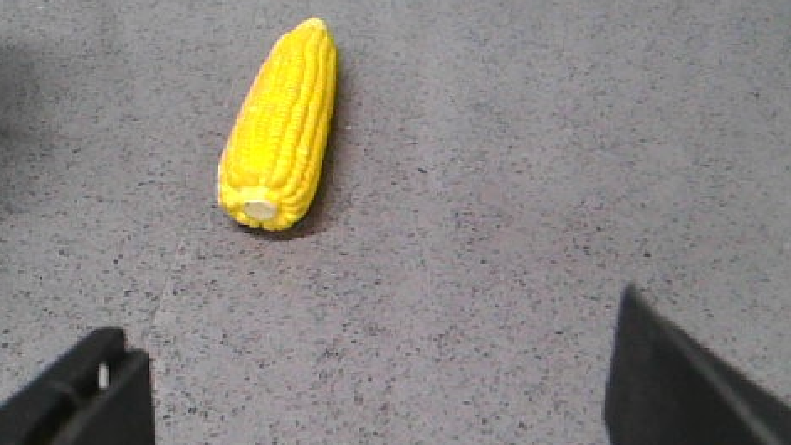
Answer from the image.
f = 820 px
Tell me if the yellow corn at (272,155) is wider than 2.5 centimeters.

yes

